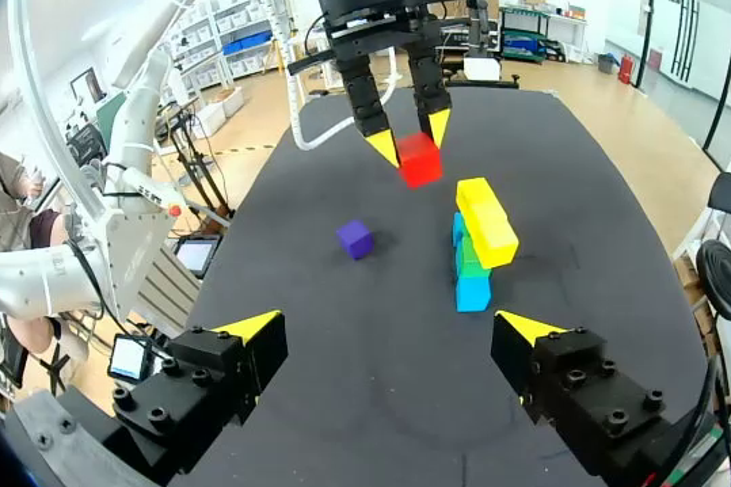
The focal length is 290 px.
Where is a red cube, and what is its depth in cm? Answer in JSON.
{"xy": [419, 153], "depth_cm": 22.3}
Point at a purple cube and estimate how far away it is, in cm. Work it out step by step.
Position in the image: (356, 238)
Edges: (348, 223), (365, 256)
Apparent size = sqrt((365 - 348)^2 + (256 - 223)^2) = 37 px
Actual size ≈ 4.4 cm
Depth = focal length * actual size / apparent size = 290 * 4.4 / 37 = 34.5 cm
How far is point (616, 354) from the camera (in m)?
0.22
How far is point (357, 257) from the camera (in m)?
0.34
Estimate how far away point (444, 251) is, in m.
0.34
